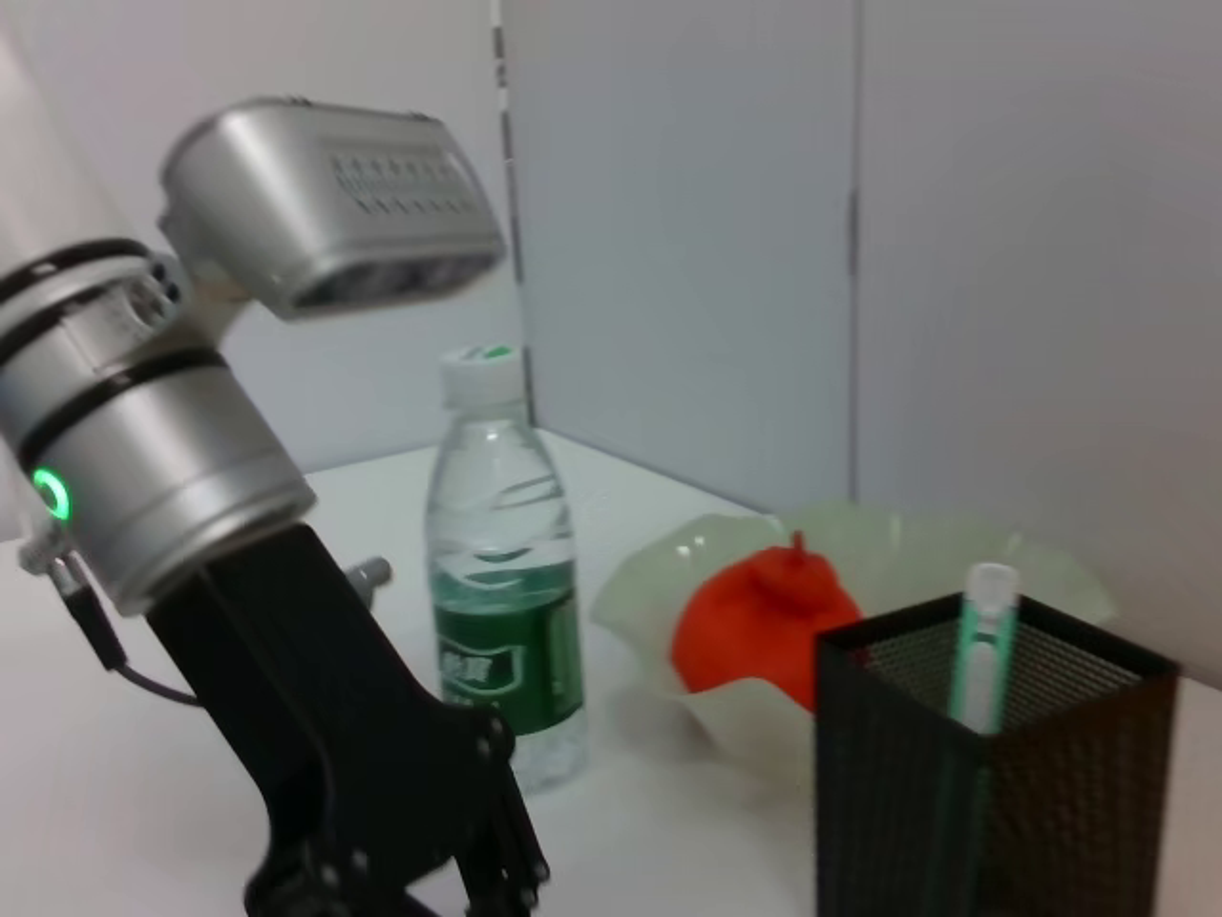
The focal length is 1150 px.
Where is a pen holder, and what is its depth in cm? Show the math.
Pixel: (993, 784)
Endpoints: (818, 755), (1171, 755)
Apparent size = 1171 − 818 = 353 px
Real size ≈ 9.6 cm
Depth = focal length × real size ÷ apparent size = 1150 × 9.6 ÷ 353 = 31.3 cm
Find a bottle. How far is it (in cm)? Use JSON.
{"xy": [501, 595], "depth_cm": 44.5}
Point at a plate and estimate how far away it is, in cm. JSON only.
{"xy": [1041, 583], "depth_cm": 52.7}
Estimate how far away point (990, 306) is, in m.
0.581
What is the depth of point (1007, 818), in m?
0.298
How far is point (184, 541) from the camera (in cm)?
27.6
